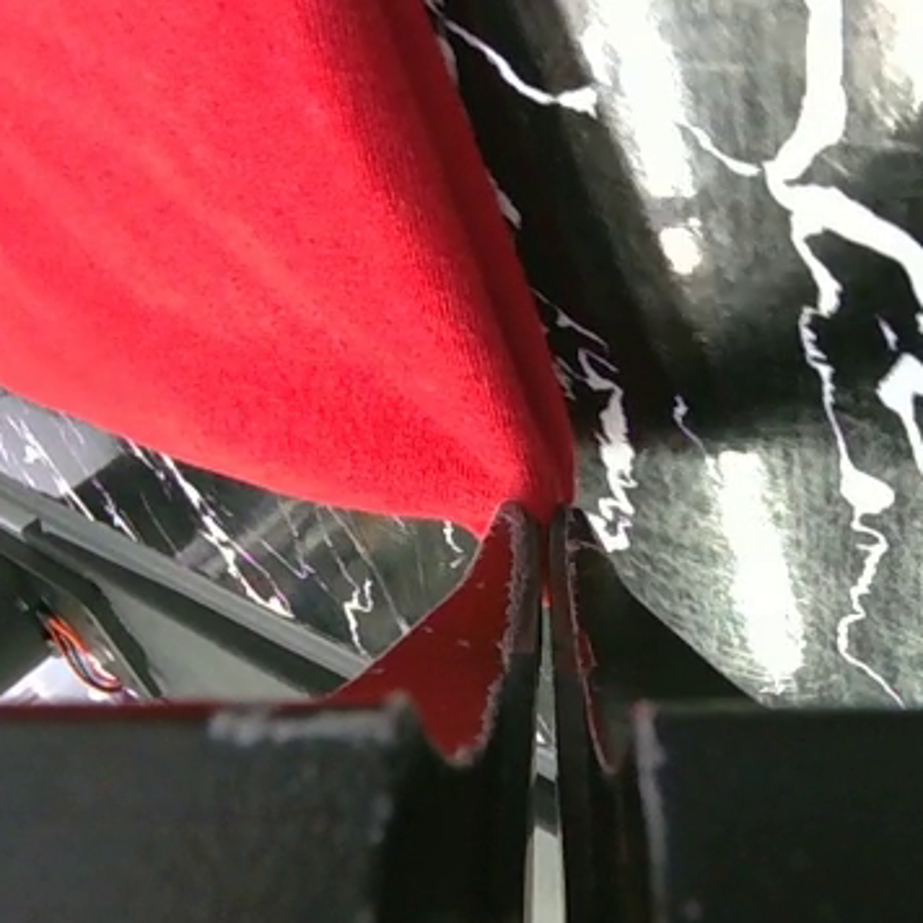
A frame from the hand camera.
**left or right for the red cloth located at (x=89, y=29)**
Left

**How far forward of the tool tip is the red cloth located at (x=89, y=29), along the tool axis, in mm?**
About 64 millimeters

